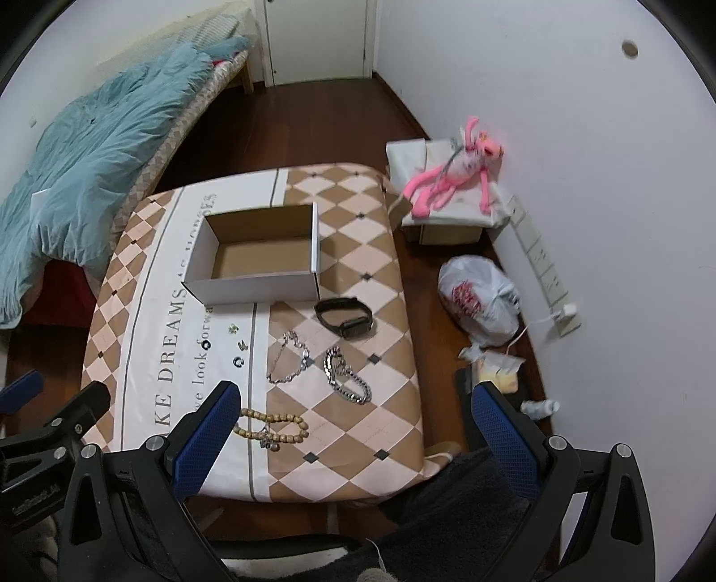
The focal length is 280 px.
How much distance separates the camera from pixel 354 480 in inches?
11.16

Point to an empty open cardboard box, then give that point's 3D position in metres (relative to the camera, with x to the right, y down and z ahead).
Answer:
(254,260), at (-0.160, -0.071, 0.415)

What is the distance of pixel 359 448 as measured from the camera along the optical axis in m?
0.301

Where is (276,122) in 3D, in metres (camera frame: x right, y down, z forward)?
(-0.507, -1.169, 1.443)

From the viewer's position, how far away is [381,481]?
11.14 inches

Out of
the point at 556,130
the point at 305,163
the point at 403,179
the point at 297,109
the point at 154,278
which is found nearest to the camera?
the point at 154,278

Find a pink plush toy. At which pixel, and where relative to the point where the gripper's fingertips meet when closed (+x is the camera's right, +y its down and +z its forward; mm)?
(452,179), offset (329, -466, 705)

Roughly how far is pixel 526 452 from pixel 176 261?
528mm

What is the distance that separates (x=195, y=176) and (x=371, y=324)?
4.648ft

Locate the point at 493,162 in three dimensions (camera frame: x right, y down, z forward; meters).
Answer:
(0.462, -0.479, 0.755)

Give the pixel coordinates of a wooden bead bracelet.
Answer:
(272, 427)

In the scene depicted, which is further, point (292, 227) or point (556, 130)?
point (556, 130)

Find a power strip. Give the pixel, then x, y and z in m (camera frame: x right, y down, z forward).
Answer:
(543, 269), at (0.541, -0.103, 0.658)

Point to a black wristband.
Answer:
(344, 318)

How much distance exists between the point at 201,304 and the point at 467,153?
913 millimetres

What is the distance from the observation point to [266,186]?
49.8 centimetres

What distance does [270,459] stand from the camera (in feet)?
0.953

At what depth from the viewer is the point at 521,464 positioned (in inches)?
2.51

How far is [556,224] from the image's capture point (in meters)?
0.572

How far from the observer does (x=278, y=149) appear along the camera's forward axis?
4.221 ft

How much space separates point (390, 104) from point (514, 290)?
168.1 cm

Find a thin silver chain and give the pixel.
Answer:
(291,358)

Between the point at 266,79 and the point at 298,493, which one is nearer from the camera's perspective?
the point at 298,493
